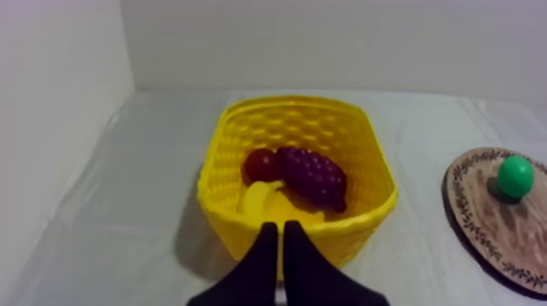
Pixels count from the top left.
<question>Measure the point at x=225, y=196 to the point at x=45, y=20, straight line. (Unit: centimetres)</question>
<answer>38.2 centimetres.</answer>
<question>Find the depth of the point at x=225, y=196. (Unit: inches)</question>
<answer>14.4 inches.</answer>
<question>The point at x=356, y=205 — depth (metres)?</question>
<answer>0.364 metres.</answer>
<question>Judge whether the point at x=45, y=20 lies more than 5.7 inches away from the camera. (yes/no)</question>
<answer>Yes.</answer>
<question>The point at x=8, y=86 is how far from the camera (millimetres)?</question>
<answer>294 millimetres.</answer>
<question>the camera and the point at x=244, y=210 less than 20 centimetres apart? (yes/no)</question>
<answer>No.</answer>
